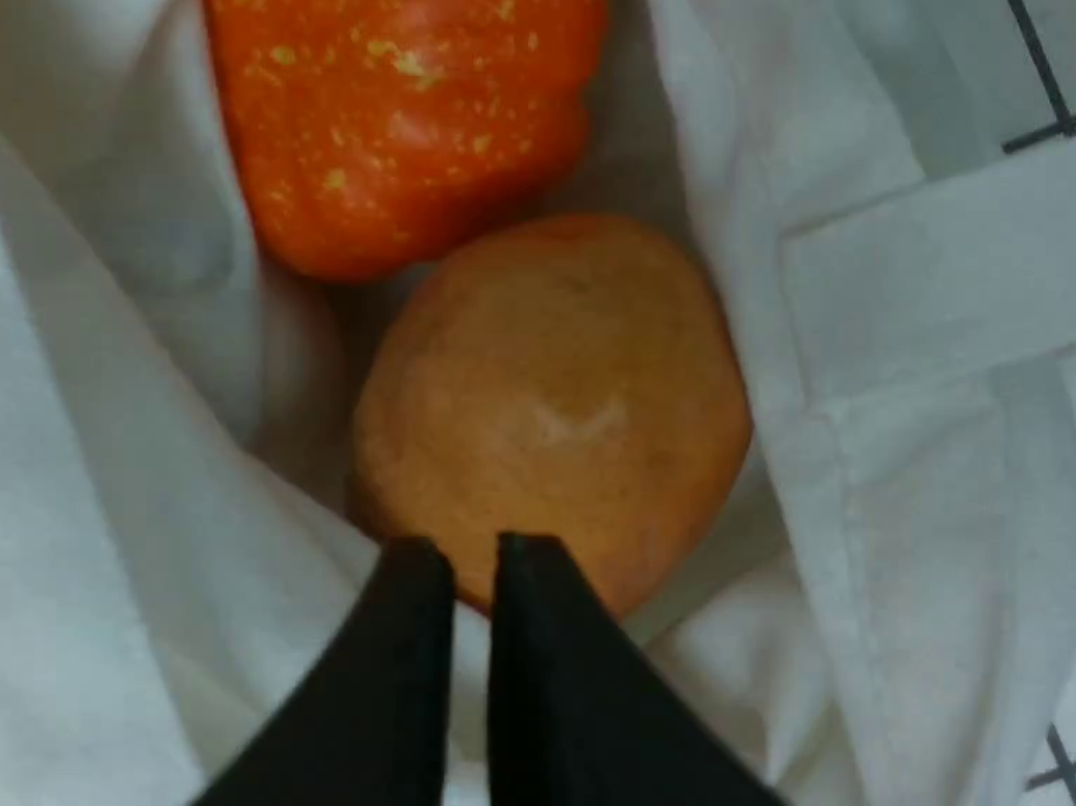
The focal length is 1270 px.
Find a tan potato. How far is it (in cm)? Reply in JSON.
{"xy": [559, 400], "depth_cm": 18.4}
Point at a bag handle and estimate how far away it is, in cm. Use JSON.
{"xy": [1027, 245], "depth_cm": 16.2}
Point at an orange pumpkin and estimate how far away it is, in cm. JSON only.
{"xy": [396, 32], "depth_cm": 20.0}
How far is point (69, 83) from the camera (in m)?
0.193
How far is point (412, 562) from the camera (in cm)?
10.8
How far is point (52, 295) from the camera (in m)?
0.163
